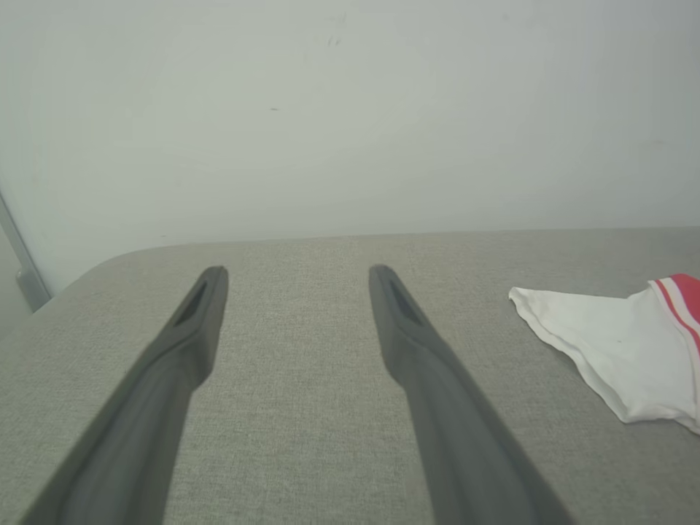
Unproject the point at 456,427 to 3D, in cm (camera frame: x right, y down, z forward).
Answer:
(1.8, 2.8, 6.3)

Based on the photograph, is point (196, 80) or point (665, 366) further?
point (196, 80)

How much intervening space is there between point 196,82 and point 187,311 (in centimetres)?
62.0

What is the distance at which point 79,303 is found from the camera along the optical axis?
386mm

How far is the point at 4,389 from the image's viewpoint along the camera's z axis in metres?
0.274

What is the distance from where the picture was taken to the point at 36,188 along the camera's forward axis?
0.652 metres

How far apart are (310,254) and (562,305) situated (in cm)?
27.0

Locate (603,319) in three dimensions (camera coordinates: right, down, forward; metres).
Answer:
(0.209, 0.047, 0.315)

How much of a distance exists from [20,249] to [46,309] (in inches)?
19.41

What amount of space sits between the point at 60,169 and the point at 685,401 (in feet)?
3.021

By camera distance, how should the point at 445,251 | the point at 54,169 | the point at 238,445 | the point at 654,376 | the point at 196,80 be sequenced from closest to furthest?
the point at 238,445
the point at 654,376
the point at 445,251
the point at 196,80
the point at 54,169

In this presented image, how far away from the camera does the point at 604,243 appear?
0.442 m

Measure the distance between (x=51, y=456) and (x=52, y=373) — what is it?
0.096m

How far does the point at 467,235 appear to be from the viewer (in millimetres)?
482

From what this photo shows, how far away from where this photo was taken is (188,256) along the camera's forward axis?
0.476 meters

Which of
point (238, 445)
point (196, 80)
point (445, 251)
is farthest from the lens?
point (196, 80)

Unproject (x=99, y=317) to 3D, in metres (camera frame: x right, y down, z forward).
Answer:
(-0.269, 0.060, 0.354)

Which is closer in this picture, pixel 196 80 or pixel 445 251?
pixel 445 251

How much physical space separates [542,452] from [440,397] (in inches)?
8.01

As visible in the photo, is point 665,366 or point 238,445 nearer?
point 238,445

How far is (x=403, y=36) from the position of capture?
54.9 centimetres

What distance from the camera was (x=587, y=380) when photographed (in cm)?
26.3

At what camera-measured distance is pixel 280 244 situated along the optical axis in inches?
19.38
